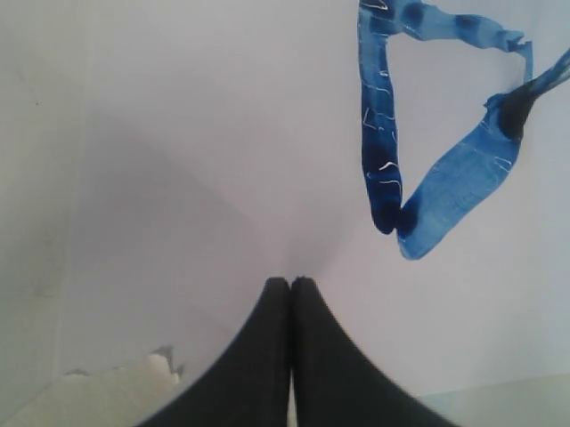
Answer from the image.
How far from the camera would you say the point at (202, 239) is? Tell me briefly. Approximately 0.134 metres.
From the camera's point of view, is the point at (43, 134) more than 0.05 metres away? Yep.
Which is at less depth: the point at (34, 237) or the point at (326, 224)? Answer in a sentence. I'd say the point at (34, 237).
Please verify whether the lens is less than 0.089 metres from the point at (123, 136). Nope.
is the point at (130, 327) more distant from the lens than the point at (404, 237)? Nope.
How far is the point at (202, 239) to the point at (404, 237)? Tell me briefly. Best guess: 0.081 metres.
